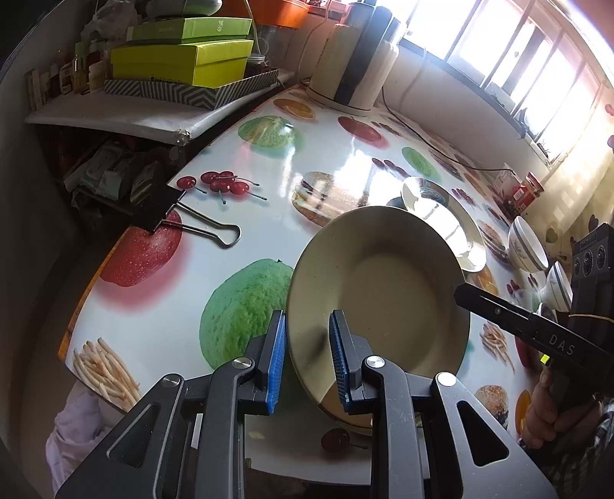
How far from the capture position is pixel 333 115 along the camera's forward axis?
0.364m

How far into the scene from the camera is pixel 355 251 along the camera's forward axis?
5.91 inches

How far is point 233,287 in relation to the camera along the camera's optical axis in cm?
15.6

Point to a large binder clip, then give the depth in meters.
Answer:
[191,222], 0.173 meters

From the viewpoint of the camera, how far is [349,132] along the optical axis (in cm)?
33.8

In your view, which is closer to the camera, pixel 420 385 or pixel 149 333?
pixel 420 385

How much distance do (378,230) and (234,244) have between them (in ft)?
0.348

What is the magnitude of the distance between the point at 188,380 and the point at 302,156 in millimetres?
254

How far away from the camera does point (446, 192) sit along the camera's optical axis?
0.294 metres

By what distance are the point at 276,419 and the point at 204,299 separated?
0.089m

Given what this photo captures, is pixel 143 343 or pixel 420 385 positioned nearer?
pixel 420 385

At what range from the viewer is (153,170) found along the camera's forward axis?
447 millimetres

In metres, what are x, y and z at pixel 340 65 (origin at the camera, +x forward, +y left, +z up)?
(0.316, -0.062, 0.343)

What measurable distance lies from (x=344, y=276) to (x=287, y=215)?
0.285 ft

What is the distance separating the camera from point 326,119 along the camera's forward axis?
34.1 centimetres

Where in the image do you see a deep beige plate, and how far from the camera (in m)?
(379, 283), 0.152 m

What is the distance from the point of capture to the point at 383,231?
0.158 meters

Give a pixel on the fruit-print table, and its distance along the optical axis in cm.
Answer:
[161,315], 12.9 cm

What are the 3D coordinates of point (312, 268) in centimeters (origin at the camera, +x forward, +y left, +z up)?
(13.2, -0.4, -0.6)

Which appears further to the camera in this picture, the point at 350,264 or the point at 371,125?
the point at 371,125
